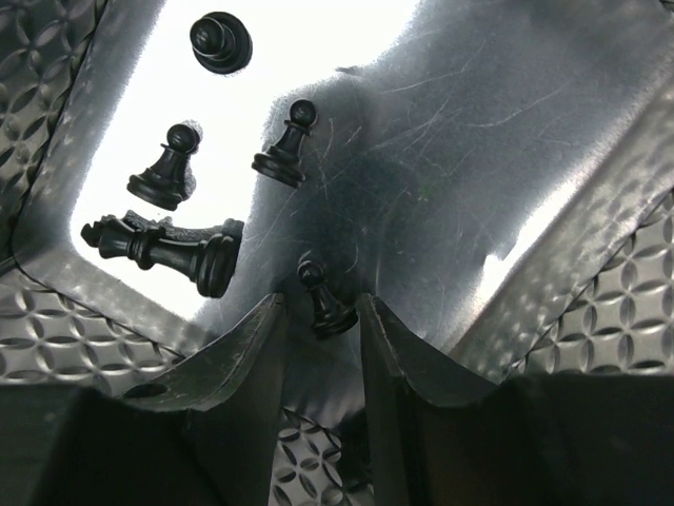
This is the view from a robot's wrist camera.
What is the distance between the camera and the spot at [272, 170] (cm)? approximately 13.3 cm
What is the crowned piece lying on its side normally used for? It is a king, the piece players try to checkmate in a game of chess.
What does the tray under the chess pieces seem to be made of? It seems to be made of shiny, scratched metal.
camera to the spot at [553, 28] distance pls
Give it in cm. approximately 12.7 cm
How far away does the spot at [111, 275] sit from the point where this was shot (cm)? approximately 14.7 cm
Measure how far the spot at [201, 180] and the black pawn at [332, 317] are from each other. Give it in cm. approximately 5.9 cm
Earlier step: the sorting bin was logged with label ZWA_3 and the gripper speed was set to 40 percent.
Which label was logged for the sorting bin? The sorting bin was logged with label ZWA_3.
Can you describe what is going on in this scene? Several black chess pieces are scattered in a shiny, scratched metal tray, with a larger piece lying on its side among smaller ones. Two dark gripper fingers reach in from the bottom of the view, with one of the small pieces near their tips. A surface with a raised, repeating pattern surrounds the tray.
